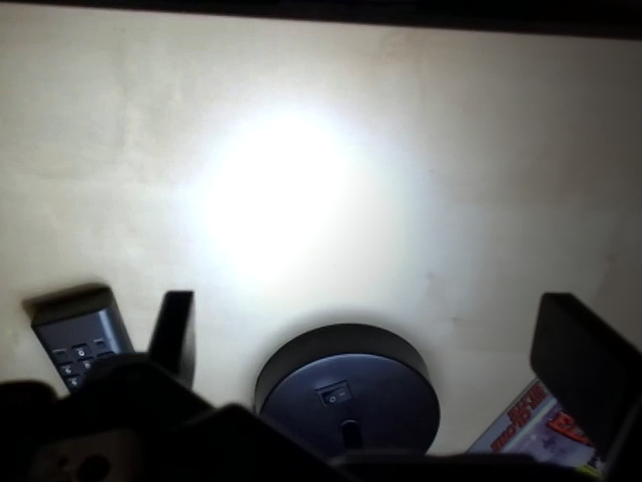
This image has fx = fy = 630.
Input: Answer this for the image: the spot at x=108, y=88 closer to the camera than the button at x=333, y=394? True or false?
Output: True
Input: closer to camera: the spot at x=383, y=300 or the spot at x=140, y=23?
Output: That's the spot at x=140, y=23.
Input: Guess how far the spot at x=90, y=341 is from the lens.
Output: 14.4 inches or so.
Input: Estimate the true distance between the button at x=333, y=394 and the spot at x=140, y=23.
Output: About 9.6 inches, straight-line.
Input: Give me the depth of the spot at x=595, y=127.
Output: Close to 14.2 inches.
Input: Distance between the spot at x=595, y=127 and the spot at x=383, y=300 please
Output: Around 6.0 inches.
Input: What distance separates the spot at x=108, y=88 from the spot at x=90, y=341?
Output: approx 5.9 inches
